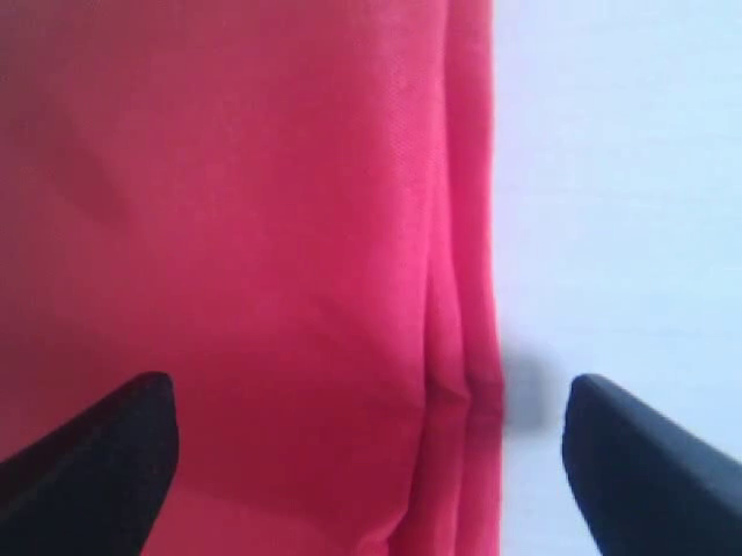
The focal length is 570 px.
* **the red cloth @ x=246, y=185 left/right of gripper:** left
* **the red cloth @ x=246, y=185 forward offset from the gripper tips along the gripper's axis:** 1.0 inches
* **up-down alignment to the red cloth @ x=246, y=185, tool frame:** up by 1.7 inches
